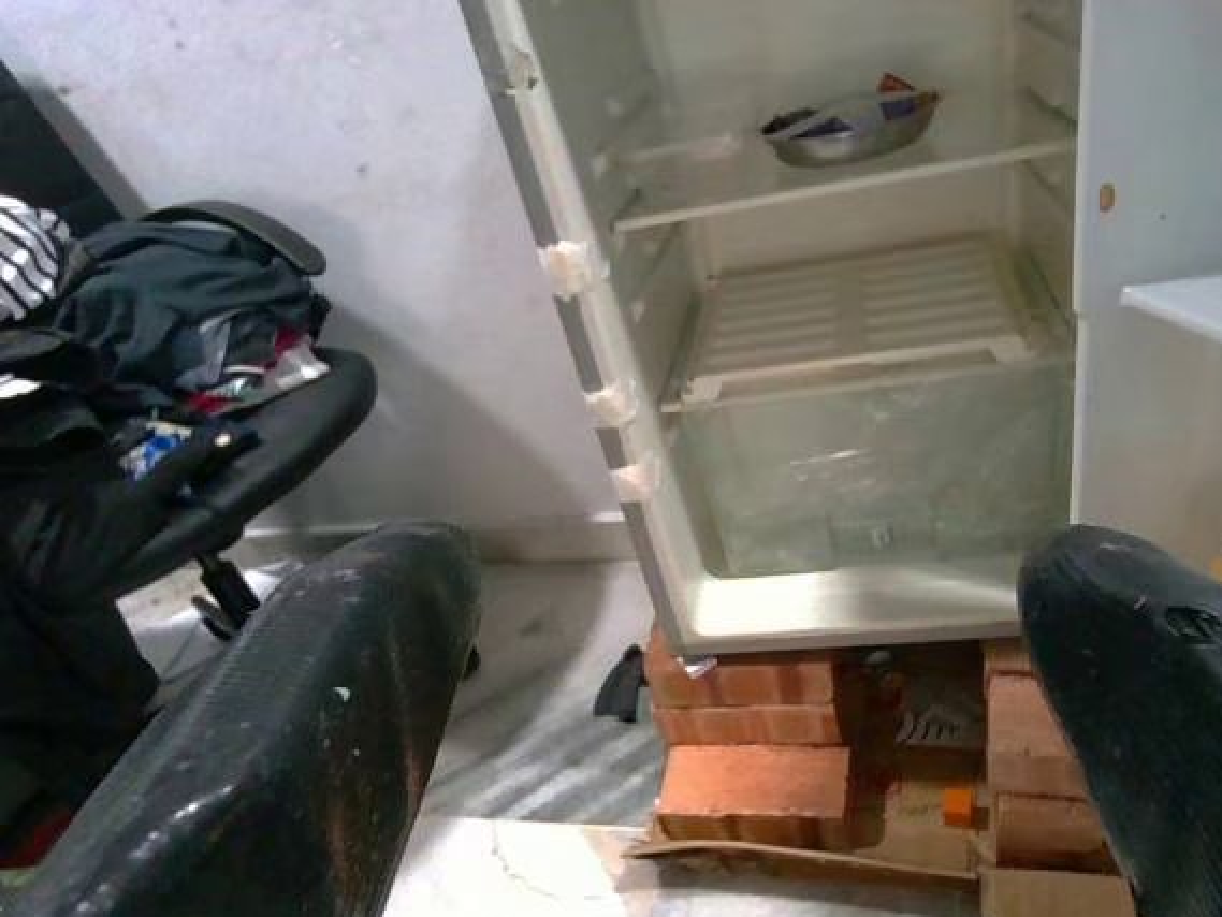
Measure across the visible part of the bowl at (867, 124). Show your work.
Physical span ≈ 13.8 cm
Edge pixels: (774, 150), (935, 106)
Span in pixels = √((935 - 774)² + (150 - 106)²) = 167 px
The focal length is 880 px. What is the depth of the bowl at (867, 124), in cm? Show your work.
Distance = focal length · physical span / span in pixels = 880 · 13.8 / 167 = 72.7 cm
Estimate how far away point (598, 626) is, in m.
1.285
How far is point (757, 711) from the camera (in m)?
0.946
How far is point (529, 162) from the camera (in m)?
0.636
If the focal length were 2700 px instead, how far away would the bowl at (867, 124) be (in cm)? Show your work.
Distance = focal length · physical span / span in pixels = 2700 · 13.8 / 167 = 223.1 cm
